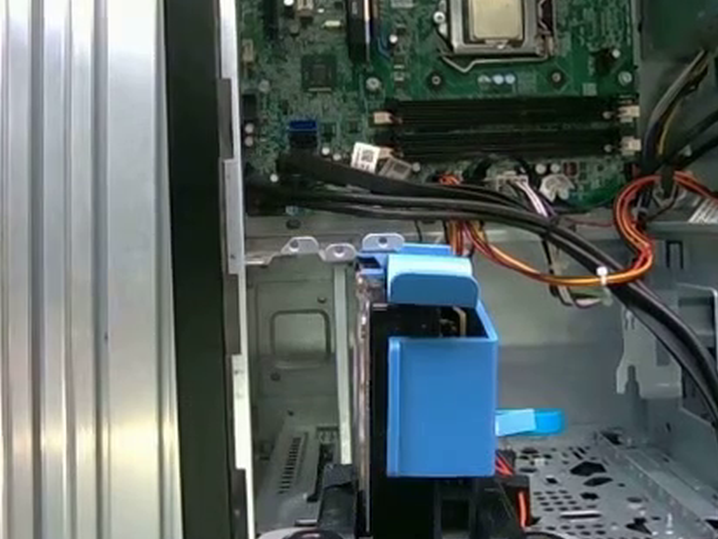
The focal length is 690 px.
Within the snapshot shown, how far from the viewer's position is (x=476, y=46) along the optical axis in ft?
1.340

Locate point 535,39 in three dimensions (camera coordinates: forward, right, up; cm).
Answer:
(41.1, 10.8, 14.1)

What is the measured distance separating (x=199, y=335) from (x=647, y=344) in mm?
251

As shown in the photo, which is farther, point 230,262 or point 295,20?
point 295,20

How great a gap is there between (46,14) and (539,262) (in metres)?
0.349

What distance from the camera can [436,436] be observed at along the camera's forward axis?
0.401 ft

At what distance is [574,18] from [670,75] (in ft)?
0.240

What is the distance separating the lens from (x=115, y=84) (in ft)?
1.403

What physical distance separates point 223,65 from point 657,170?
265 millimetres

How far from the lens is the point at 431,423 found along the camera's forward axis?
0.122 metres

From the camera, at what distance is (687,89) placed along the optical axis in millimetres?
400

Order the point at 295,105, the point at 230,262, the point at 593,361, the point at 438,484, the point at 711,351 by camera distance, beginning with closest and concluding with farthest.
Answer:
1. the point at 438,484
2. the point at 230,262
3. the point at 711,351
4. the point at 295,105
5. the point at 593,361

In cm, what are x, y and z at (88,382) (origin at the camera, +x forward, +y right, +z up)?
(43.9, -16.9, -7.0)

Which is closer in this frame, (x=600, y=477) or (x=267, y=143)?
(x=600, y=477)

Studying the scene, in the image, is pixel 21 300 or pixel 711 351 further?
pixel 21 300

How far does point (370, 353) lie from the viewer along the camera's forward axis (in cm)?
12.9

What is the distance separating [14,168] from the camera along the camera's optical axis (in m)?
0.431

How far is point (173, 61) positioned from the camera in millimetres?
258

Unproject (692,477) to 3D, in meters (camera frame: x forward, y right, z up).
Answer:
(0.378, 0.182, -0.113)

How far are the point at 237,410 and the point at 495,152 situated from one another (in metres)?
0.227

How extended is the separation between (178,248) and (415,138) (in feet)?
0.634

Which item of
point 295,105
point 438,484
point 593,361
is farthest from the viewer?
point 593,361

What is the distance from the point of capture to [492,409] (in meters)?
0.122
